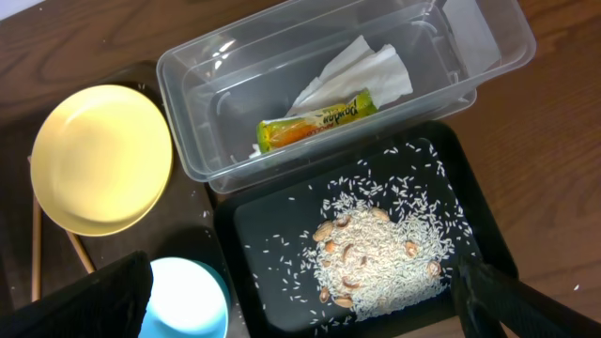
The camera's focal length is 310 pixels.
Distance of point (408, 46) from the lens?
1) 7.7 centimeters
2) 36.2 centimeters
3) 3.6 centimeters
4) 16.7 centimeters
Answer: 2)
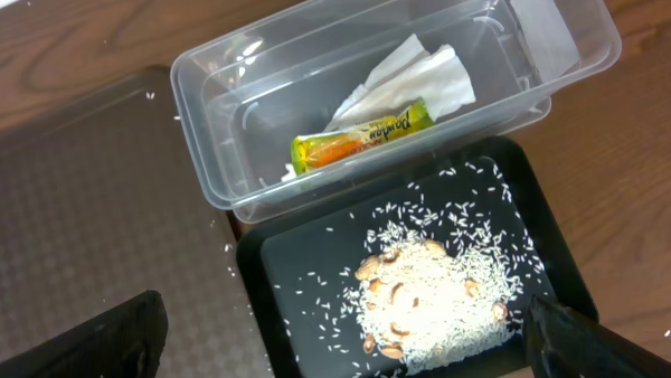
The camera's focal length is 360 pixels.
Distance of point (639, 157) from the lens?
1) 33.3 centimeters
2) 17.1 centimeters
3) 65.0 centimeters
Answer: 1)
